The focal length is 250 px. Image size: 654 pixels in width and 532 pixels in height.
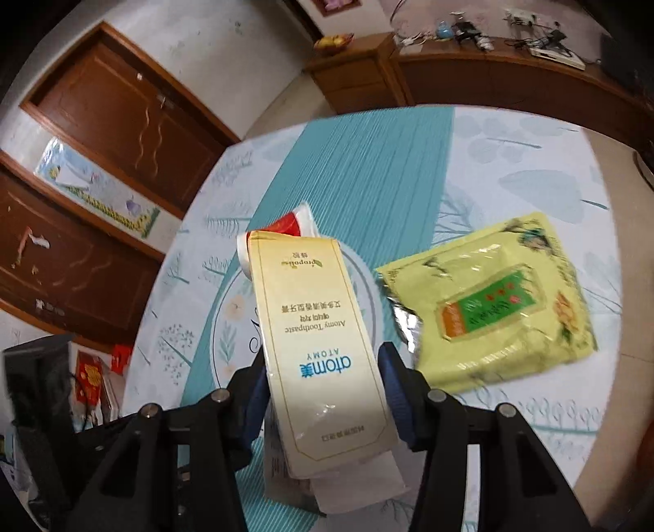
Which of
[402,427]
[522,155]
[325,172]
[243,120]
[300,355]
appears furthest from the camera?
[243,120]

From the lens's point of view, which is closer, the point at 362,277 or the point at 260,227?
the point at 362,277

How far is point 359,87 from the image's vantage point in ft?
3.610

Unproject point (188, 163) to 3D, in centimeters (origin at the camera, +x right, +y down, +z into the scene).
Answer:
(-118.4, -100.7, 172.0)

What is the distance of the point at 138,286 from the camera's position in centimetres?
157.1

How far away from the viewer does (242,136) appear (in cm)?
197.4

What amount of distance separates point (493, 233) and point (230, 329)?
0.265 m

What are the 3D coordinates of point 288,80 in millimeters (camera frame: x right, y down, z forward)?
(-436, -2242, 2107)

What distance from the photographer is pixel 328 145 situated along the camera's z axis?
11.54 inches

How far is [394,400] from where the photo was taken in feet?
0.280

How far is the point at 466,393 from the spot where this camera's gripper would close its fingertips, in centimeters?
9.7

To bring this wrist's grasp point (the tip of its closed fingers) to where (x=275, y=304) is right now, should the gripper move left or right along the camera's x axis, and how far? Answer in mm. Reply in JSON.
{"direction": "left", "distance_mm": 23}

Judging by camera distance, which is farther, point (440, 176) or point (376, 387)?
point (440, 176)

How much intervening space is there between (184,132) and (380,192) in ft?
7.202

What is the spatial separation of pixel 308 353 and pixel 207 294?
0.255m

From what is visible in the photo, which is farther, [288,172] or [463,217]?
[288,172]

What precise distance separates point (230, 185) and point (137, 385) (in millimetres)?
412

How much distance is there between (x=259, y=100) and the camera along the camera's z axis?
6.421ft

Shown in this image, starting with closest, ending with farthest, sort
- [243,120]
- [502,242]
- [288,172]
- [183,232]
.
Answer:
[502,242]
[288,172]
[183,232]
[243,120]

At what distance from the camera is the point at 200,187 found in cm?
187.8

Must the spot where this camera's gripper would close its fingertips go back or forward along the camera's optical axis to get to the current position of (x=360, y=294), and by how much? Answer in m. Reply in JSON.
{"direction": "forward", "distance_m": 0.070}

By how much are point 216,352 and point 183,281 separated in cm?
15.9

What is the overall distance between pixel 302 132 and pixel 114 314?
2000 millimetres

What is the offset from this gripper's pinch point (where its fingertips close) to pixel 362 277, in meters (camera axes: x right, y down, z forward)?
(0.027, -0.040, 0.075)

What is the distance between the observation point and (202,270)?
0.329 m

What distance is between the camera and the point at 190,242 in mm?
385

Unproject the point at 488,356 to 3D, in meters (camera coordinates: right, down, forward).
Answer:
(0.091, 0.042, 0.116)
